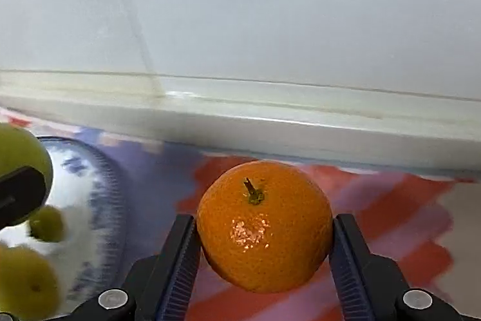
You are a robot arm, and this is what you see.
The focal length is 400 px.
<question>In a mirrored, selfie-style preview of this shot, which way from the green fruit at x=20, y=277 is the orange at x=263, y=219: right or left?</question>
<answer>left</answer>
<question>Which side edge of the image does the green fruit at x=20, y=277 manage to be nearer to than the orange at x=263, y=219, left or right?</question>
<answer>left</answer>
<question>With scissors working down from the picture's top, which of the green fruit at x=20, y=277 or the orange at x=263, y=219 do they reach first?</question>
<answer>the orange</answer>
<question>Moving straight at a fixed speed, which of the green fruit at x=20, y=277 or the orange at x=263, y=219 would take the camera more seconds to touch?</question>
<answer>the green fruit</answer>
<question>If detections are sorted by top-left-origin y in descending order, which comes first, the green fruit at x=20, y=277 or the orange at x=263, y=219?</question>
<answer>the green fruit</answer>
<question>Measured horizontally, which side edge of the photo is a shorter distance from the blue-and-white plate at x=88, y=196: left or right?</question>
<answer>left</answer>
